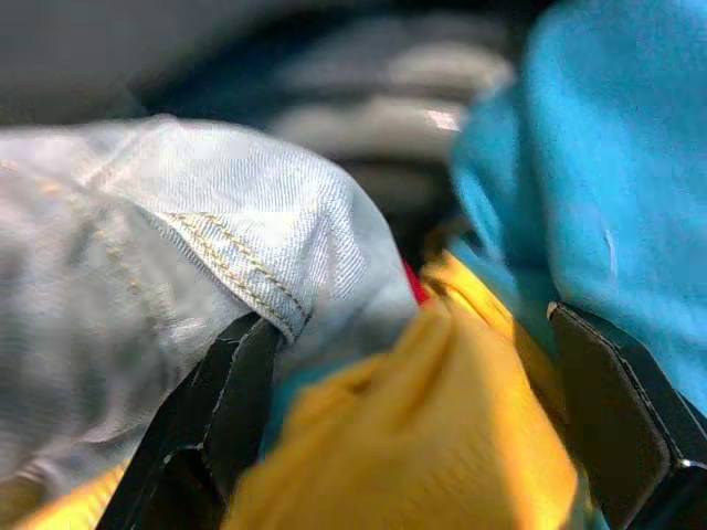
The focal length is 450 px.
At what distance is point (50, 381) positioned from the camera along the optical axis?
7.7 cm

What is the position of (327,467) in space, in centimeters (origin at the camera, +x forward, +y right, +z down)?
(7.3, -0.5, 3.3)

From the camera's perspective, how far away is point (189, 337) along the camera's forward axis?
9.6 centimetres

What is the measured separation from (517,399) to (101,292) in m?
0.08

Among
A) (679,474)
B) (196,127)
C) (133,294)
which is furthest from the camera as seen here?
(196,127)

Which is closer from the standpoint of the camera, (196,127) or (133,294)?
(133,294)

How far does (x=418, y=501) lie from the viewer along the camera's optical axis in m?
0.07

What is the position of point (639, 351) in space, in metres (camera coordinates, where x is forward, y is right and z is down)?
(0.079, 0.050, 0.016)

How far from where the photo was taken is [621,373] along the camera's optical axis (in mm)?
76

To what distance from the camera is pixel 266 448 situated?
0.09 meters

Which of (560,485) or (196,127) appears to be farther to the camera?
(196,127)

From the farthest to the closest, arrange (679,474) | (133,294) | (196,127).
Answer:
(196,127)
(133,294)
(679,474)

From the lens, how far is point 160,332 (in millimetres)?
92

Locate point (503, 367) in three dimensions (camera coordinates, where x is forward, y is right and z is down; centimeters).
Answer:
(8.9, 2.9, 2.1)

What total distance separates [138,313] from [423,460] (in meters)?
0.06

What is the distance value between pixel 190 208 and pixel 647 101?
10.0 cm

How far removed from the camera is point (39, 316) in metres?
0.08

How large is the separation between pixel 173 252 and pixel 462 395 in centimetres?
6.5

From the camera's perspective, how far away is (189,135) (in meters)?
0.11

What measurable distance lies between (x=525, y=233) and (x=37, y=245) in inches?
4.12

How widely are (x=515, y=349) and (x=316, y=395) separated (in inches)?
1.81

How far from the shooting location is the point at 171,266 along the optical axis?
0.09 metres
